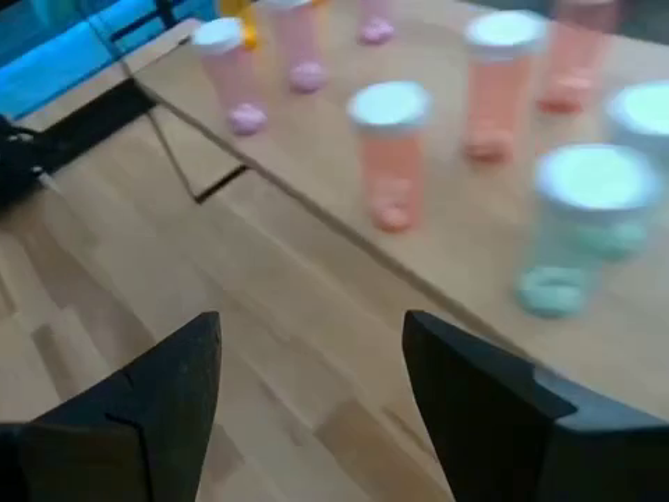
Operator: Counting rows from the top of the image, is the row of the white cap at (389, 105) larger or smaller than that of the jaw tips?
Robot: smaller
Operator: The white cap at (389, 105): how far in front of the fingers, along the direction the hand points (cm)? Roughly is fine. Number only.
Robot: 8
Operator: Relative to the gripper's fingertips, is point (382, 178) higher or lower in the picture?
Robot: higher
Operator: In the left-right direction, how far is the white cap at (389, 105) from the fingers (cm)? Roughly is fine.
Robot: right: 3
